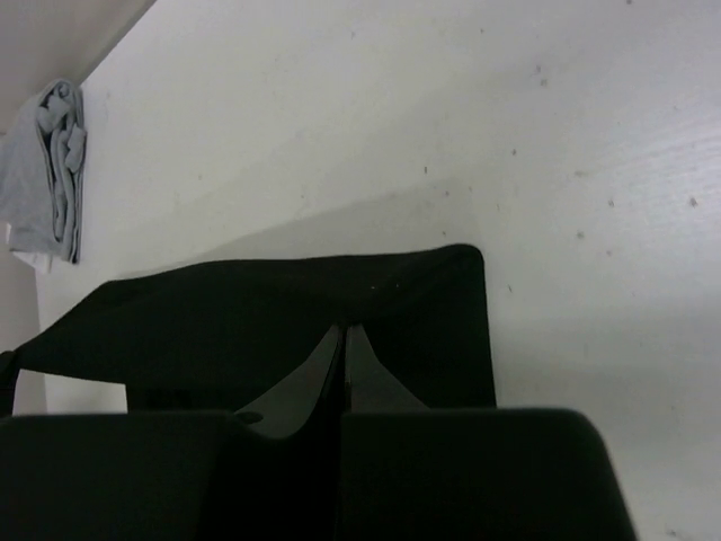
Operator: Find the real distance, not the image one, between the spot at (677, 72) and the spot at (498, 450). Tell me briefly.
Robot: 22.4 cm or so.
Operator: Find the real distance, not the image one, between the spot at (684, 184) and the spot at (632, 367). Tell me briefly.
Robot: 8.4 cm or so.
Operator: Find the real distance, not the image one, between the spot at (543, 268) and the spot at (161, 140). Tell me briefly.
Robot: 39.1 cm or so.
